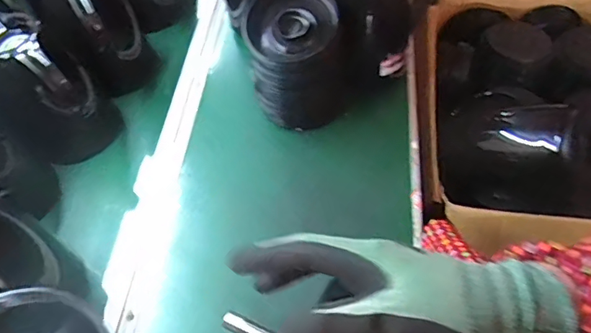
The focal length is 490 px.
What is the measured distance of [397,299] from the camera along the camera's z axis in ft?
0.882

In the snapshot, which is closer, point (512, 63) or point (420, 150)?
point (420, 150)

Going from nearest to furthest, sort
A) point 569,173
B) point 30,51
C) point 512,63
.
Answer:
point 30,51 → point 569,173 → point 512,63

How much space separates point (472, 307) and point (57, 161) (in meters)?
0.630

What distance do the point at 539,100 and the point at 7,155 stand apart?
80.7cm

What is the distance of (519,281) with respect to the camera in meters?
0.278

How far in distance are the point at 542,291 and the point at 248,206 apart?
465mm

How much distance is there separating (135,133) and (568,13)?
2.584 feet

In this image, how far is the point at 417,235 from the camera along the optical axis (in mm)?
629

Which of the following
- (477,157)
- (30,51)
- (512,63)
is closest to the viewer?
(30,51)

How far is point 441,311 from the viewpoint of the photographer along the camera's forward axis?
0.863 ft

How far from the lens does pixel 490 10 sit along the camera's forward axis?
92.1 cm

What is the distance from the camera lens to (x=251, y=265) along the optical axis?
32.7 centimetres

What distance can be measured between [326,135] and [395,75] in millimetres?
146

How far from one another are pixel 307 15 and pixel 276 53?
0.065 meters

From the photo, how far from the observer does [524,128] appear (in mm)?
708

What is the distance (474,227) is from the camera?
2.221ft

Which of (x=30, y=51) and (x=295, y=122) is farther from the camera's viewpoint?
(x=295, y=122)

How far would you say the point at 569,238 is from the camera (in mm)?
646

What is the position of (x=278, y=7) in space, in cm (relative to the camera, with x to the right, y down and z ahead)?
(-2.3, -21.0, 64.2)

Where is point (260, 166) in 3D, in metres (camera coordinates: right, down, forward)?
(-0.051, 0.000, 0.724)

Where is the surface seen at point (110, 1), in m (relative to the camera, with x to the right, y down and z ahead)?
(-0.278, -0.247, 0.734)
